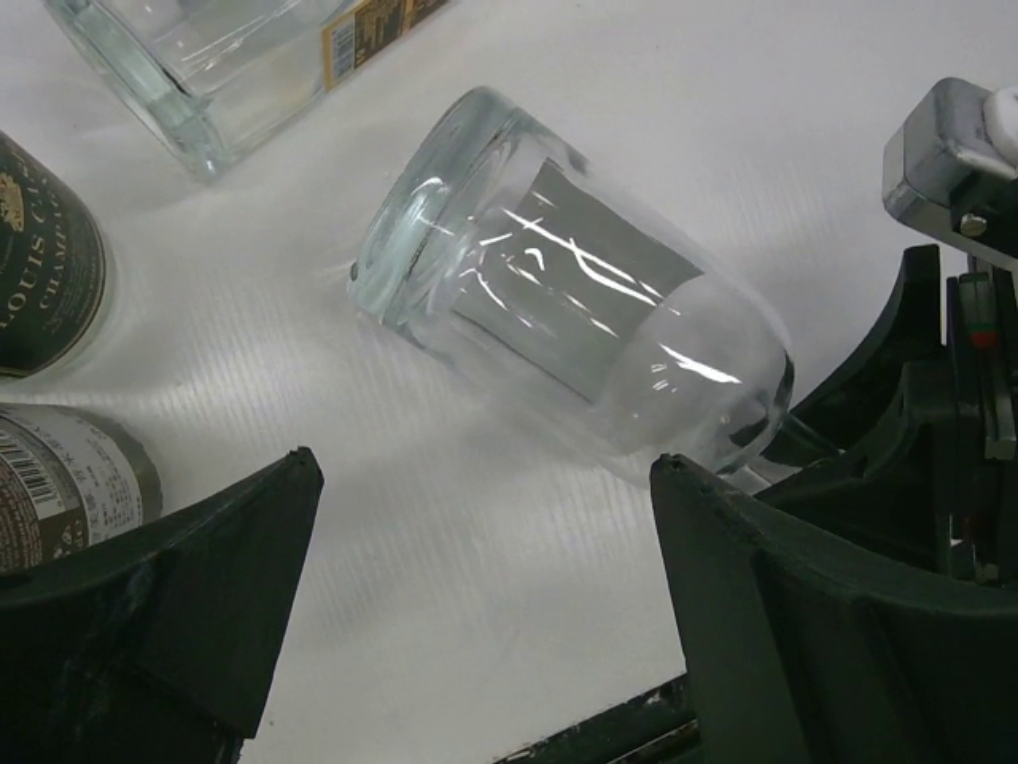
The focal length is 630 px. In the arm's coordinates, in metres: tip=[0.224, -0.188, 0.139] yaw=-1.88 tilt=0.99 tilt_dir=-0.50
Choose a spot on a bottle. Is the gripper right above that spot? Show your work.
Bottle: at (80, 484)
Going straight down, the gripper lands at: (420, 456)
Gap right in the picture ≈ -0.101 m
Gap up in the picture ≈ -0.005 m
Picture right, in the arm's axes = (cos(yaw), sin(yaw)) = (cos(-1.88), sin(-1.88)) = (-0.304, -0.953)
Picture up, in the arm's axes = (-sin(yaw), cos(yaw)) = (0.953, -0.304)
Move = gap right * picture right + gap up * picture up = -0.101 * (-0.304, -0.953) + (-0.005) * (0.953, -0.304) = (0.026, 0.098) m
Goal = tip + move = (0.224, -0.188) + (0.026, 0.098) = (0.250, -0.090) m
Length of the move = sqrt(0.026^2 + 0.098^2) = 0.101 m
Lined up (within 0.02 m)? 0.101 >= 0.02, so no
